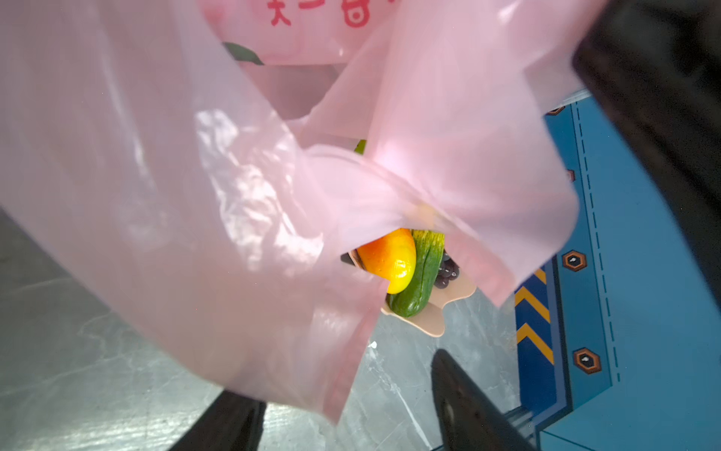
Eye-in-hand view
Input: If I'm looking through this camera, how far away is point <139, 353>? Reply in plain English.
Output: Point <139, 353> appears at a camera distance of 0.160 m.
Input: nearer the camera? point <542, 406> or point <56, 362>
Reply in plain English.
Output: Between point <542, 406> and point <56, 362>, the one more in the foreground is point <56, 362>.
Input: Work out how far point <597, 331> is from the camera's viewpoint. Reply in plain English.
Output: In this image, the depth of point <597, 331> is roughly 0.530 m.
